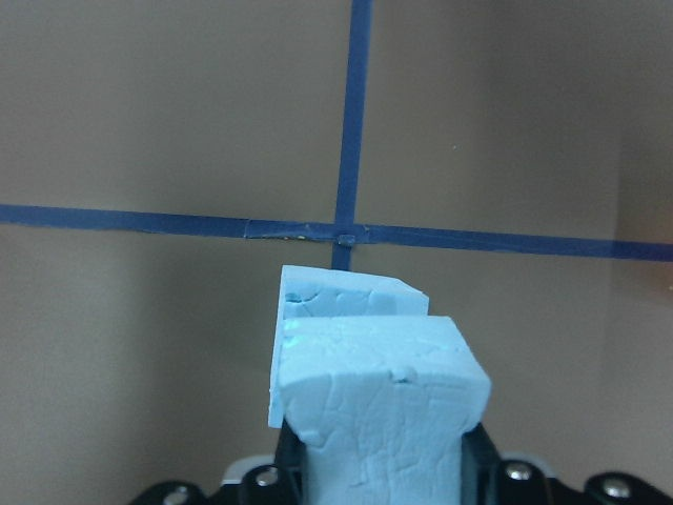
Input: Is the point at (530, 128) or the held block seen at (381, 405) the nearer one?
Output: That would be the held block seen at (381, 405).
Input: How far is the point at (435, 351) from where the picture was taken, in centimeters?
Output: The camera is 13.9 cm from the point at (435, 351).
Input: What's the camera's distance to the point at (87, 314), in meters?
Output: Roughly 0.243 m.
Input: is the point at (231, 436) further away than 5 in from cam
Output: yes
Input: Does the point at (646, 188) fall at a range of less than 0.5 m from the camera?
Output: yes
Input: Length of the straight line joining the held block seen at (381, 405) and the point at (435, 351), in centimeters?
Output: Best guess: 2.3 cm.
